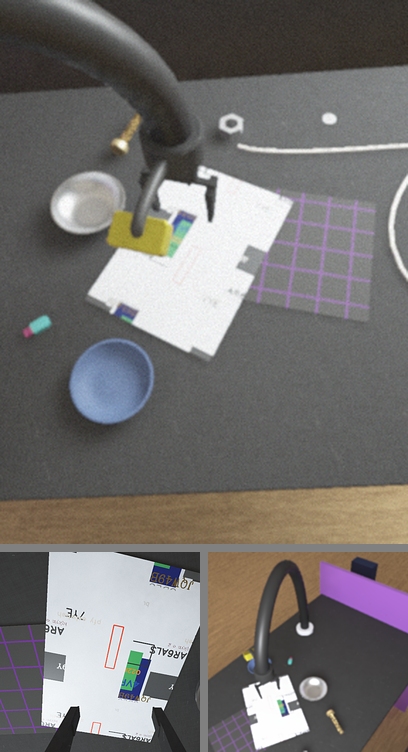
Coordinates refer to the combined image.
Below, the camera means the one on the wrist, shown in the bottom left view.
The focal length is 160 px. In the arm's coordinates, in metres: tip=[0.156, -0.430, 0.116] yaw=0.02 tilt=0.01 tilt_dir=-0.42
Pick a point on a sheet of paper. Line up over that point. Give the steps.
Sheet of paper: pixel (117, 639)
Spot straight below the gripper: (115, 663)
Gap right in the picture ≈ 0.003 m
Gap up in the picture ≈ 0.041 m
Picture right, in the arm's axes = (cos(yaw), sin(yaw)) = (cos(0.02), sin(0.02)) = (1.000, 0.020)
Picture up, in the arm's axes = (-sin(yaw), cos(yaw)) = (-0.020, 1.000)
Move = gap right × picture right + gap up × picture up = 0.003 × (1.000, 0.020) + 0.041 × (-0.020, 1.000) = (0.002, 0.041) m
New position = tip + move = (0.156, -0.430) + (0.002, 0.041) = (0.158, -0.389) m
Length of the move = √(0.002² + 0.041²) = 0.041 m
Lined up before moving (within 0.02 m)? 0.041 ≥ 0.02, so no
